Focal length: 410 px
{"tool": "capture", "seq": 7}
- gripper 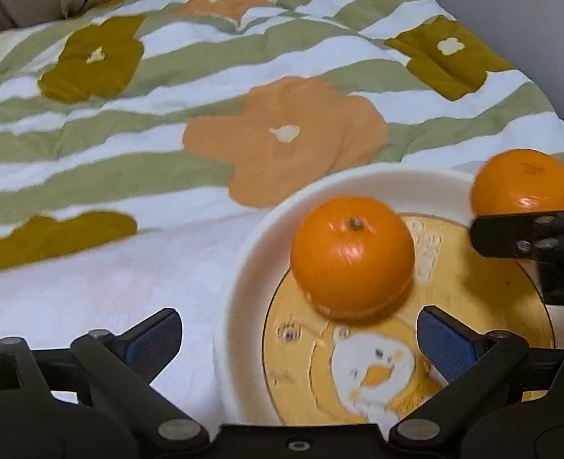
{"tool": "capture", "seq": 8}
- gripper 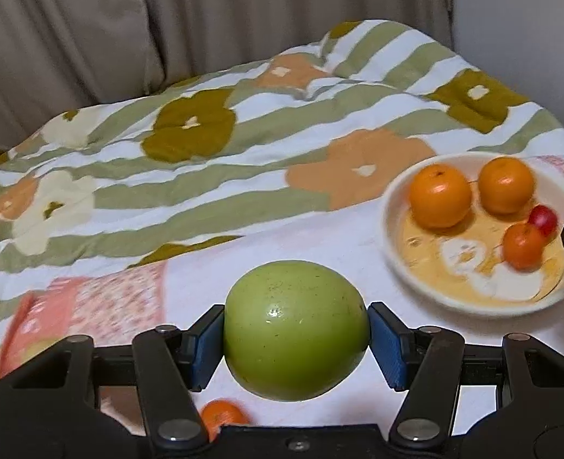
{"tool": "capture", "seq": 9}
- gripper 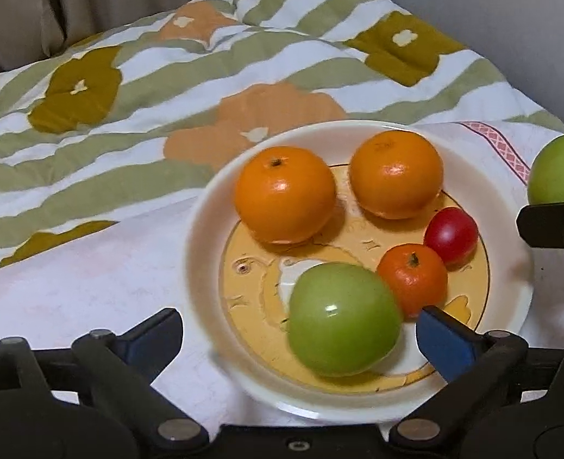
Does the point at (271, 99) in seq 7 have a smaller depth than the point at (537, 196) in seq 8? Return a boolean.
False
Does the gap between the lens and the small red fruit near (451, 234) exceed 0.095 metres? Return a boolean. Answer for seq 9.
True
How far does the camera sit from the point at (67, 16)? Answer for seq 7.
0.874 metres.
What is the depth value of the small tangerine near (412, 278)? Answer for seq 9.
0.195 metres.
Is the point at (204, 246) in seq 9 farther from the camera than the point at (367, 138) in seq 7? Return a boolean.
False
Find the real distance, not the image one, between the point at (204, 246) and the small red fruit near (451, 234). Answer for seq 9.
0.144 metres.
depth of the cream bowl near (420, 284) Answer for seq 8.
0.286 metres.
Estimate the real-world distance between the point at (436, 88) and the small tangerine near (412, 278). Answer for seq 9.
0.518 metres.
